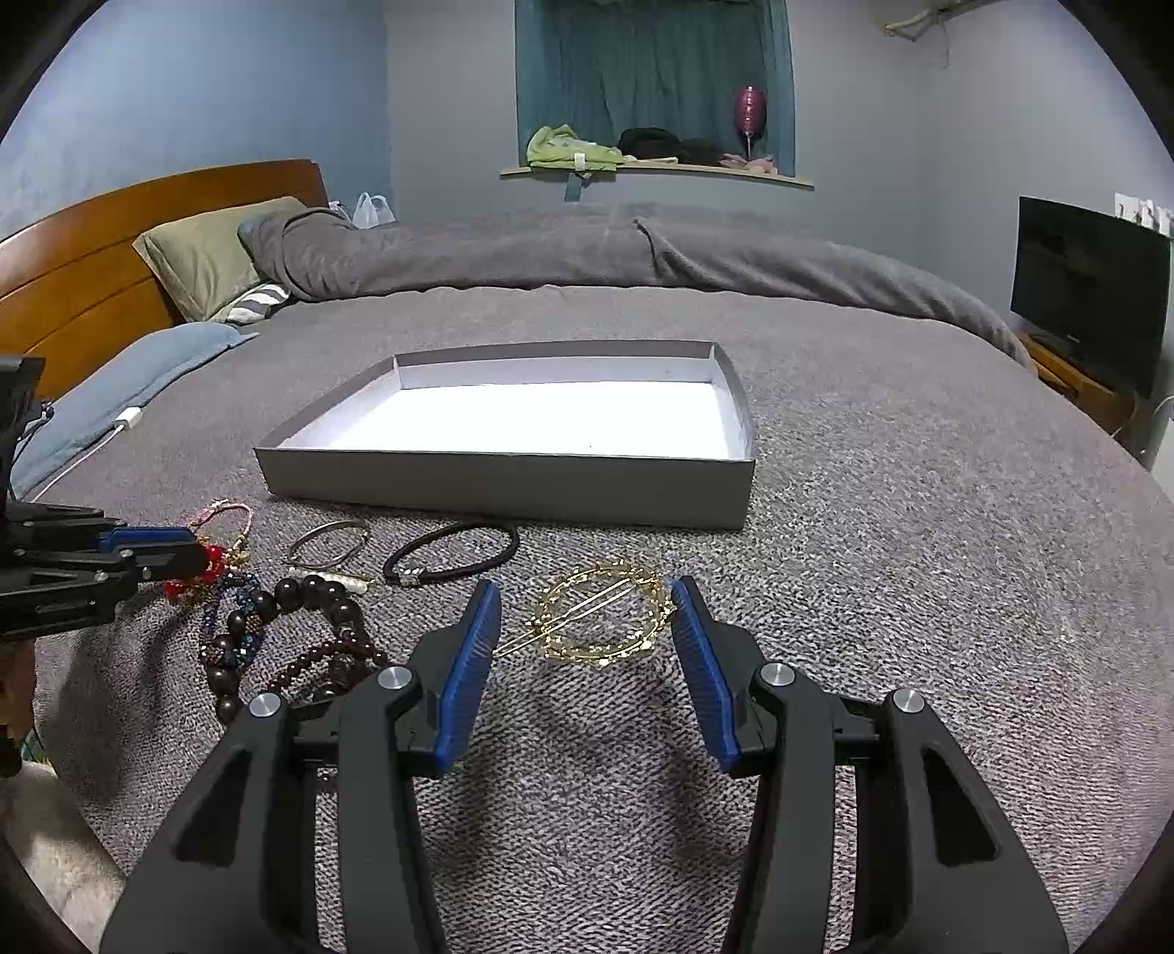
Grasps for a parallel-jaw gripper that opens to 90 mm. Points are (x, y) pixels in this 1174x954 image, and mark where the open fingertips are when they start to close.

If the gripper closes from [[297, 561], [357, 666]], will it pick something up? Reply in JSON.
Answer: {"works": false, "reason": "slips"}

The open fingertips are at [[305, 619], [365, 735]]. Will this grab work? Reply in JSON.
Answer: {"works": true}

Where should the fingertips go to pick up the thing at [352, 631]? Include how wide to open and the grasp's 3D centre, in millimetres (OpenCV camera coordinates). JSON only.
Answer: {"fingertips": [[301, 638], [369, 710]], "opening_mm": 45, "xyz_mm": [-92, 71, 138]}

